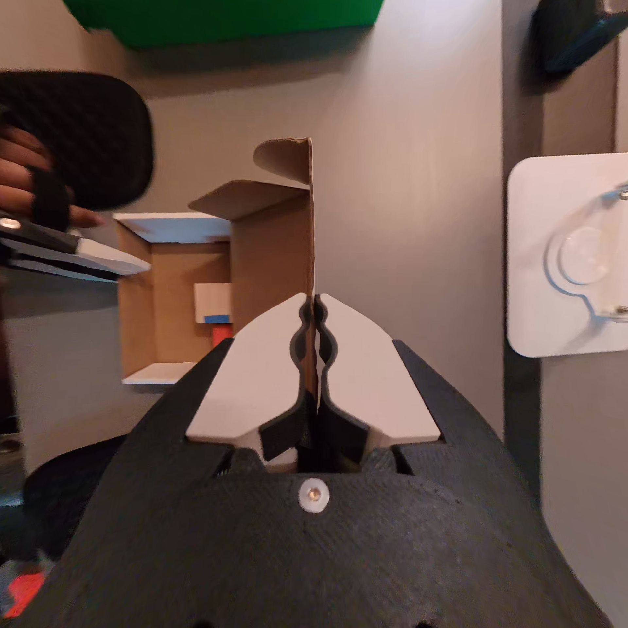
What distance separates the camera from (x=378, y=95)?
0.942ft

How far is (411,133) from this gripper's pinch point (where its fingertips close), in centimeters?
26.4

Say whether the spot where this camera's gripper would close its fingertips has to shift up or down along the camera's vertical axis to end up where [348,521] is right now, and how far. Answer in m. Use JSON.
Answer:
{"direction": "down", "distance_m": 0.045}

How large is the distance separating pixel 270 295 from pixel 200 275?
12.5 cm

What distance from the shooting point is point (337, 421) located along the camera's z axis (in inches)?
2.76

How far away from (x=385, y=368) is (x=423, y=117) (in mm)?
327

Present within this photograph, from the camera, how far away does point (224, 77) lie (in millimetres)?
280

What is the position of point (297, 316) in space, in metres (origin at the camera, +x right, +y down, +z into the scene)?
(-0.007, 0.001, 0.108)

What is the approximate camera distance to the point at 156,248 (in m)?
0.28

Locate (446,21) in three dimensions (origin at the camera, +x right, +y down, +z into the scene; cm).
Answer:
(14.3, -31.5, 28.3)

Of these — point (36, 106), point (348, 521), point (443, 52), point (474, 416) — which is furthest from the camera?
point (443, 52)

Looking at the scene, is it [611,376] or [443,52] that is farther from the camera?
[611,376]

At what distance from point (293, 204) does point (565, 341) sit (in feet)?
1.17

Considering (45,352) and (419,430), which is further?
(45,352)

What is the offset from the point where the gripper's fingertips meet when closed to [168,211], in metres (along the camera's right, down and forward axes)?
(-0.159, -0.104, 0.144)

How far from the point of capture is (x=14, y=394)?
0.32 metres

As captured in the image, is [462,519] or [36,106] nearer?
[462,519]

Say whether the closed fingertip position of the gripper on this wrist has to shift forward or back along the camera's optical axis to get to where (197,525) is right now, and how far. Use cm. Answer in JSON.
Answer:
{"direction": "back", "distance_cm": 9.9}

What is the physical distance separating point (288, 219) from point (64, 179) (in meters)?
0.26

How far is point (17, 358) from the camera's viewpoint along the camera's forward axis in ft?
0.96

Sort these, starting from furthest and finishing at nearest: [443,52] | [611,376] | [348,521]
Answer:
[611,376] > [443,52] > [348,521]

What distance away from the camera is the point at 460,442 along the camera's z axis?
63 millimetres

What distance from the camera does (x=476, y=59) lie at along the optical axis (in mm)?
287

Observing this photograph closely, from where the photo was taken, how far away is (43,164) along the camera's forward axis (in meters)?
0.21

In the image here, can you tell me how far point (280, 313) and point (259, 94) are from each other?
0.29 metres

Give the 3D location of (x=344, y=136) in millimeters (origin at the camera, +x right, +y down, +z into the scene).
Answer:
(33, -195, 289)

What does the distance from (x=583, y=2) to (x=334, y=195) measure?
0.903 feet
